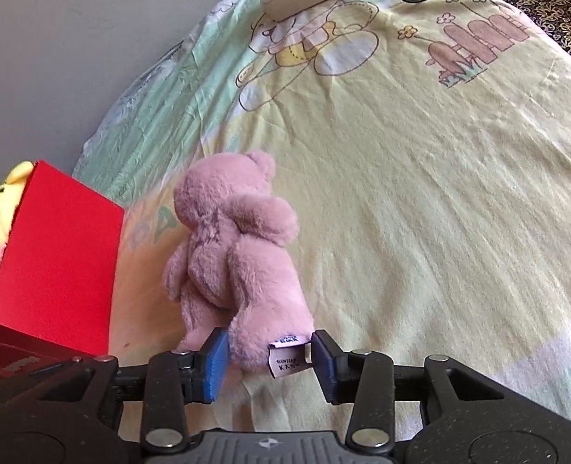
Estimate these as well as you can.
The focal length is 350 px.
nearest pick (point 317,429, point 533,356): Point 533,356
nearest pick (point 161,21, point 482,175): Point 482,175
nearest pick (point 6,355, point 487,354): Point 487,354
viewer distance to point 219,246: 194 millimeters
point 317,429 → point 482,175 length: 159 millimeters
